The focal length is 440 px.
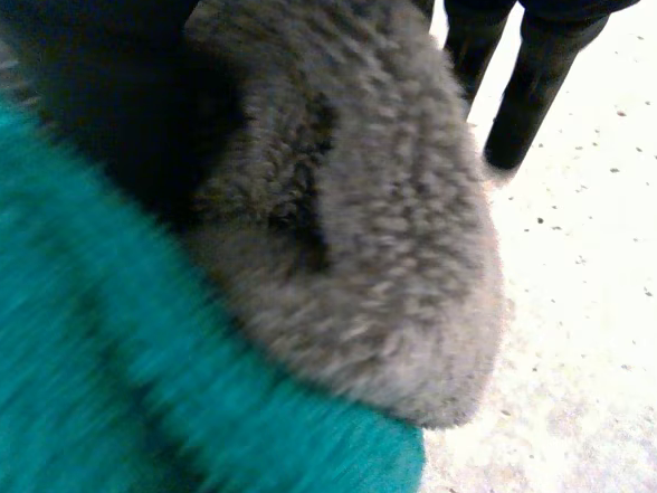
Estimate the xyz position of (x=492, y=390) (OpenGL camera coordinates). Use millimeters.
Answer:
(176, -155, -472)

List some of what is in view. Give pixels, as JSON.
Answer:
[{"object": "grey fleece", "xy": [388, 262]}, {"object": "teal cloth", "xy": [110, 406]}]

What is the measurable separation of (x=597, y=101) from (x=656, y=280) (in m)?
0.221

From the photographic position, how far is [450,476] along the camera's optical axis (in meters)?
0.458

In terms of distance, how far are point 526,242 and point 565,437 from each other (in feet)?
0.693

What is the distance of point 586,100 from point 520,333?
0.295m

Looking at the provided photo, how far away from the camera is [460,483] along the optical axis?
457mm

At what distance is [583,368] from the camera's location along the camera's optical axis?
1.543ft

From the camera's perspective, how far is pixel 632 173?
0.507 metres

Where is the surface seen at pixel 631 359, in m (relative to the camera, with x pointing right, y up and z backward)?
(0.326, -0.121, -0.469)

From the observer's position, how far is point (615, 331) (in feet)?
1.559

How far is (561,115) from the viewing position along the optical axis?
527mm

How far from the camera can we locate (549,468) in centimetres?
45.4

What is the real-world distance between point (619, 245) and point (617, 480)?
0.247 metres

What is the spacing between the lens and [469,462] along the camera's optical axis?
1.509ft
